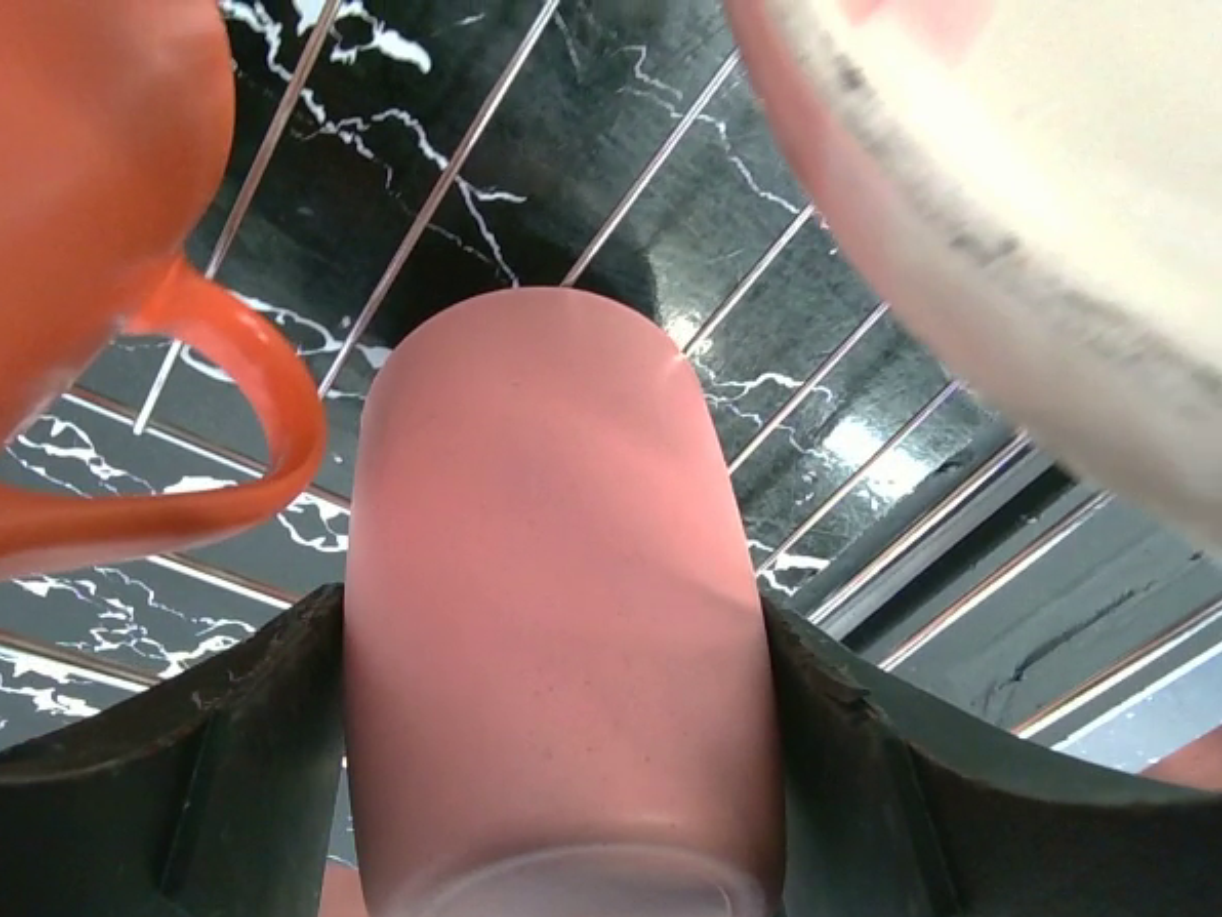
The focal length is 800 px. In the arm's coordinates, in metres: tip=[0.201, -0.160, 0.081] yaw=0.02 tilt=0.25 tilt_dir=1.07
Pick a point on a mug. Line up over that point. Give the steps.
Mug: pixel (560, 719)
Going straight down, the gripper lands at: (530, 406)
Gap right in the picture ≈ -0.004 m
Gap up in the picture ≈ 0.026 m, ignoring height (the point only appears below the landing spot because of the viewpoint)
Picture right, in the arm's axes = (cos(yaw), sin(yaw)) = (cos(0.02), sin(0.02)) = (1.000, 0.020)
Picture up, in the arm's axes = (-sin(yaw), cos(yaw)) = (-0.020, 1.000)
Move = gap right * picture right + gap up * picture up = -0.004 * (1.000, 0.020) + 0.026 * (-0.020, 1.000) = (-0.005, 0.026) m
New position = tip + move = (0.201, -0.160) + (-0.005, 0.026) = (0.196, -0.134) m
Distance to move = sqrt((-0.005)^2 + 0.026^2) = 0.026 m
Lined up to begin with (within 0.02 m)? 0.026 >= 0.02, so no
